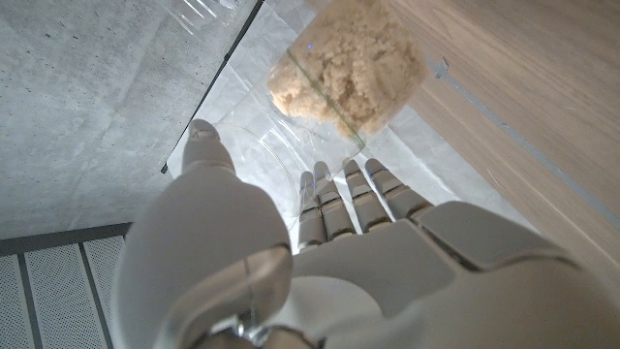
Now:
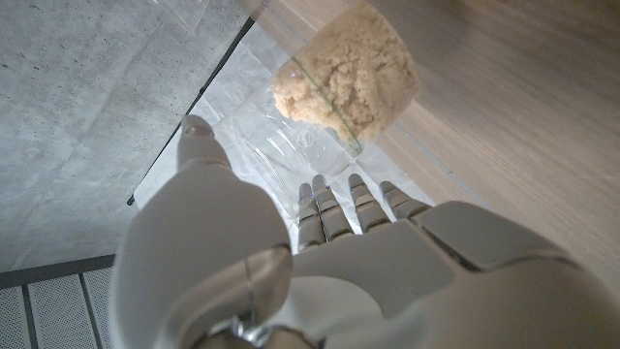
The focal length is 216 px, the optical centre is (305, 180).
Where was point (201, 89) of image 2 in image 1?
[226, 56]
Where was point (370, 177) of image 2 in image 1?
[402, 143]
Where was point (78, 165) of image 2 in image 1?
[117, 134]
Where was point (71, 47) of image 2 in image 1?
[104, 14]
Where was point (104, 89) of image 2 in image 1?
[135, 58]
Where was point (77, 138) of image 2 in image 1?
[114, 108]
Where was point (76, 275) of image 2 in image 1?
[120, 237]
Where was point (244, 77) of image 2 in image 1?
[269, 40]
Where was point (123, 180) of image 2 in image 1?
[156, 150]
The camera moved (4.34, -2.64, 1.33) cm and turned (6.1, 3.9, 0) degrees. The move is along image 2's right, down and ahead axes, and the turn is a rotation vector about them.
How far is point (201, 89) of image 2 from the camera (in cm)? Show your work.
In image 1: (226, 56)
Lens distortion: small, but non-square pixels can throw off triangulation
Depth ~ 89.3 cm
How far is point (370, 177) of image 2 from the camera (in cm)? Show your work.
In image 1: (402, 143)
Lens distortion: small
With the camera's turn undone = (402, 143) rotated by (-6.1, -3.9, 0) degrees = (384, 167)
Disparity in x = 384 - 370 = 14 px
Pixels from centre = 384 - 305 = 79 px
Depth = (focal length * move right - pixels from centre * move ahead) / disparity = (216 * 4.34 - 79 * 1.33) / 14 = (937.44 - 105.07) / 14 = 832.37 / 14 = 59.5 cm
